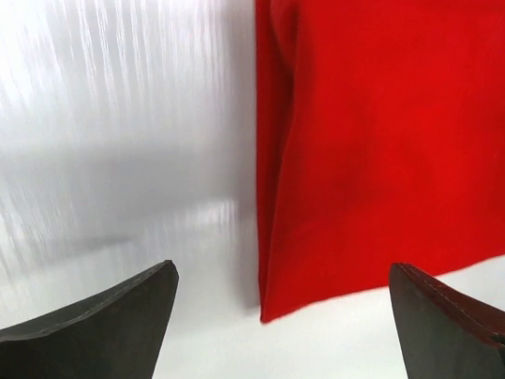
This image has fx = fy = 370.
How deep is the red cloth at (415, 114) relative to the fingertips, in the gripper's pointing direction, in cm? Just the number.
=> 10
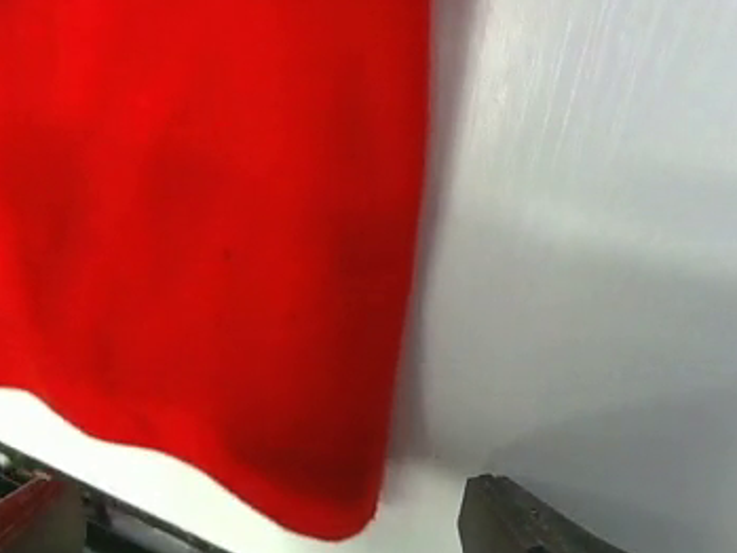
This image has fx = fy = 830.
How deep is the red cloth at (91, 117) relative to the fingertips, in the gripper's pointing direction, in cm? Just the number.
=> 5
